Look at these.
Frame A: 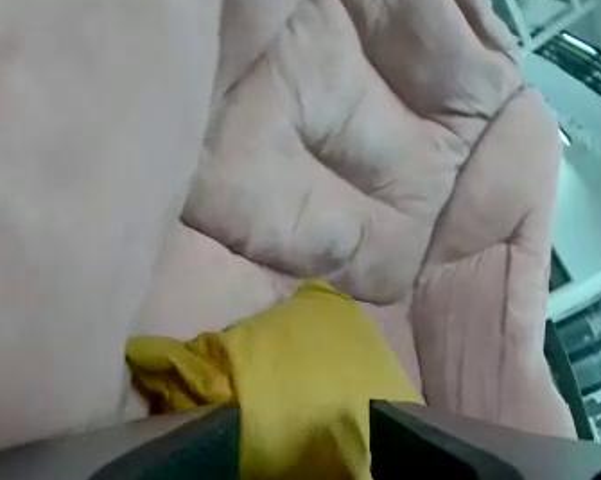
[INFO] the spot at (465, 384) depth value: 27.2 cm
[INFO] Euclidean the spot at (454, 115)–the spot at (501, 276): 24.9 cm
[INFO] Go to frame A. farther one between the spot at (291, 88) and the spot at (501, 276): the spot at (501, 276)
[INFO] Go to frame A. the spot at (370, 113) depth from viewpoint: 32.4 cm
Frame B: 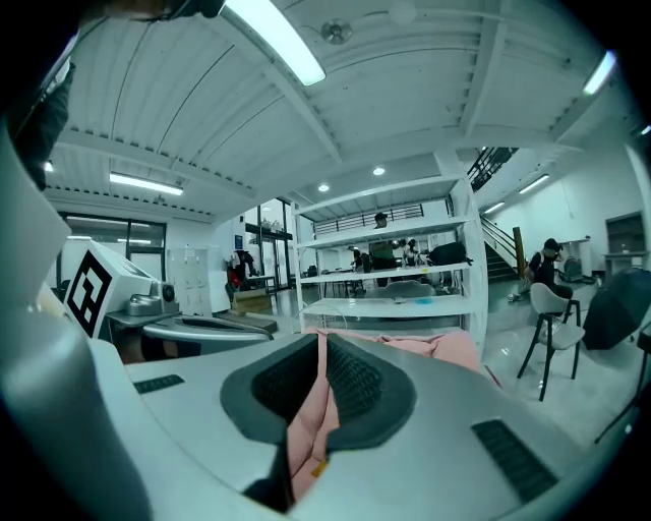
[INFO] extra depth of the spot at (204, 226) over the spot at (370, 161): 144.1 cm
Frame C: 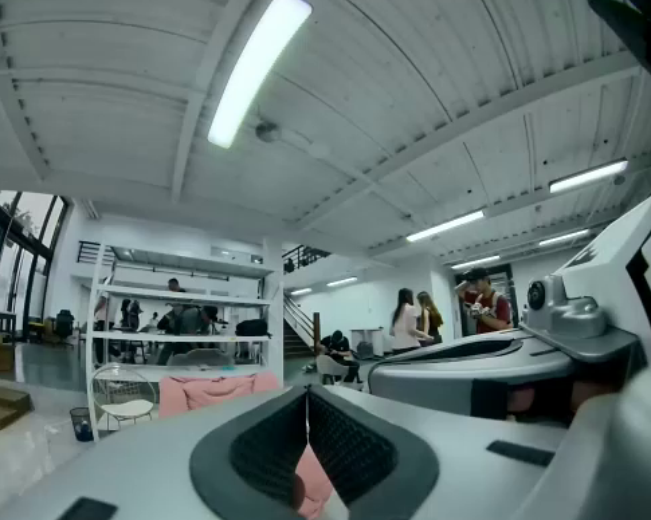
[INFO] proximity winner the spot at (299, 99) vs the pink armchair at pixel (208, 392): the pink armchair at pixel (208, 392)
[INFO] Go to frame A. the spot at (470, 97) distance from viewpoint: 34.1 cm
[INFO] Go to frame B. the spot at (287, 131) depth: 167.2 cm
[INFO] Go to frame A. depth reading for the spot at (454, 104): 34.7 cm
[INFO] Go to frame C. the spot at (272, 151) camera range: 206.1 cm
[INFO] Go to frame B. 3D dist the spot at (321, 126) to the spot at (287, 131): 48.7 cm
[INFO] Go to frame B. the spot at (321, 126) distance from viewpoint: 152.8 cm
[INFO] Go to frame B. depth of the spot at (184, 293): 268.5 cm
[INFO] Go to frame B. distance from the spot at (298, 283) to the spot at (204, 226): 357.1 cm
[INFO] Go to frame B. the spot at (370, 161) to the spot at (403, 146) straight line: 56.2 cm
